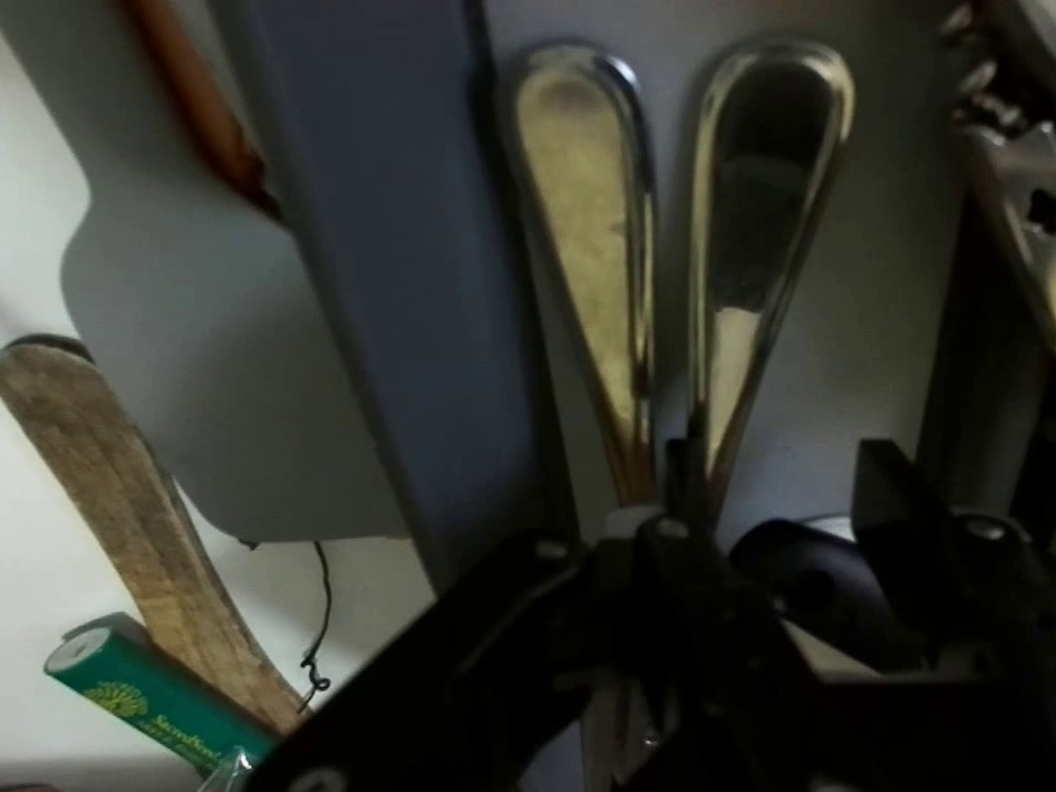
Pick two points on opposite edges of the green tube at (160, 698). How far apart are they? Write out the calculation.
True size ≈ 2.1 cm
Edges: (141, 731), (180, 668)
Size in the image = √((180 - 141)² + (731 - 668)²) = 74 px
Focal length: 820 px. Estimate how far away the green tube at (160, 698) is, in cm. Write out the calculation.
Distance = focal length × true size / size in the image = 820 × 2.1 / 74 = 23.3 cm
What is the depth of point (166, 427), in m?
0.171
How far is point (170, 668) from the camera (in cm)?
23.8
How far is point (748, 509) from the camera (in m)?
0.200
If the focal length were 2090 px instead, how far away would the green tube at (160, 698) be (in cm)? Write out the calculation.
Distance = focal length × true size / size in the image = 2090 × 2.1 / 74 = 59.3 cm
